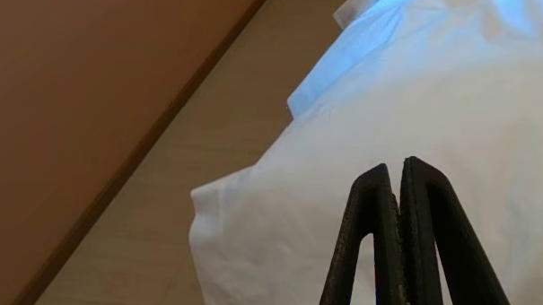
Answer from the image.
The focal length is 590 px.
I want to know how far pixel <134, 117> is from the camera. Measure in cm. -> It's about 170.4 cm away.
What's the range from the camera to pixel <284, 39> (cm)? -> Depth: 225.8 cm.
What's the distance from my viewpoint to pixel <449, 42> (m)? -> I'd estimate 0.625 m.
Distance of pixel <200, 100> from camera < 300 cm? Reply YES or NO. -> YES
